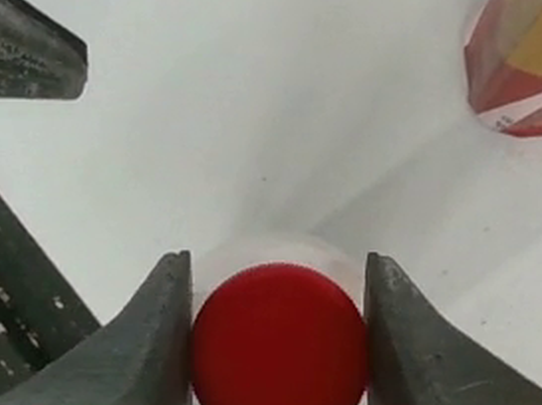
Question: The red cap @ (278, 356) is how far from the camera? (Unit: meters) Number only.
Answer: 0.128

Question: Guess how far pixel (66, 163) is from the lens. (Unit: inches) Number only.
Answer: 14.8

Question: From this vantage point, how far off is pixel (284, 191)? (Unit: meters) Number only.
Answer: 0.367

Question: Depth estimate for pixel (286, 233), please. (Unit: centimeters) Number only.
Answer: 36.3

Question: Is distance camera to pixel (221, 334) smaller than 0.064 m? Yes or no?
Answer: no

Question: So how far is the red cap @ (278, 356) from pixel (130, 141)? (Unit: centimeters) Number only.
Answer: 26.2

